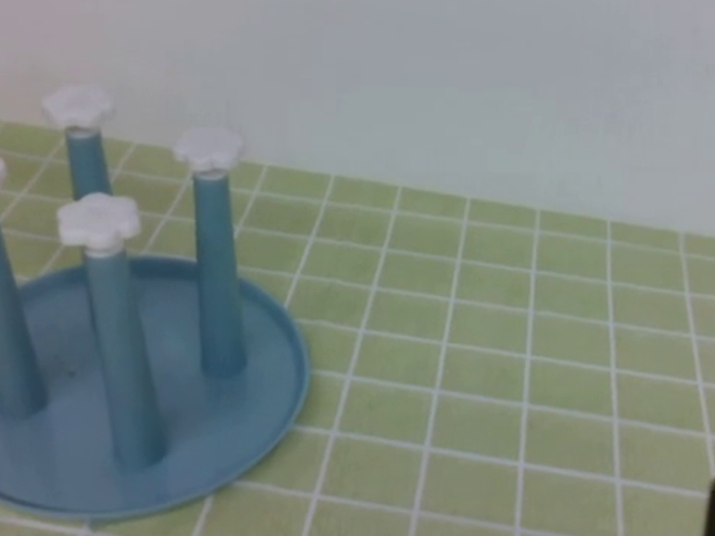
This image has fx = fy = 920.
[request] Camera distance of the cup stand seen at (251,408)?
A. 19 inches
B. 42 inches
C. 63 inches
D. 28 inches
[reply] A.
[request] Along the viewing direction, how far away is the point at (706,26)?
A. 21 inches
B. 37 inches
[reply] A.
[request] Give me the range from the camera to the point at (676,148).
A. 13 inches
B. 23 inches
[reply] B.
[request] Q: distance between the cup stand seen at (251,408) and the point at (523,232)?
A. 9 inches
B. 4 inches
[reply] A.
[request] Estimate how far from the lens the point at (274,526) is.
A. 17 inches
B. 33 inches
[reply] A.
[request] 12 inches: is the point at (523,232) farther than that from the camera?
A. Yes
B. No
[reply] A.
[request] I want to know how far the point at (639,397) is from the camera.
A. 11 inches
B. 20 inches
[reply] B.
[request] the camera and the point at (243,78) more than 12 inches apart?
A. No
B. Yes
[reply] B.
